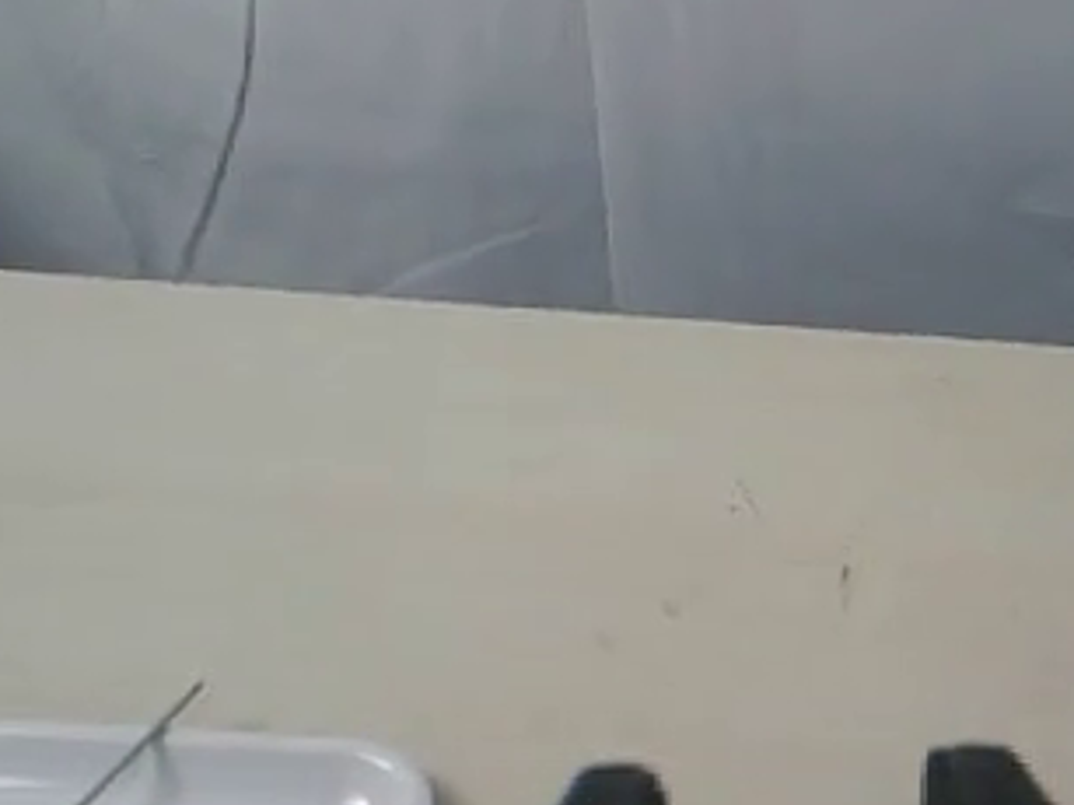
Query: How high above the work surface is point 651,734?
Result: 0.0cm.
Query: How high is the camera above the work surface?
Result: 31.7cm.
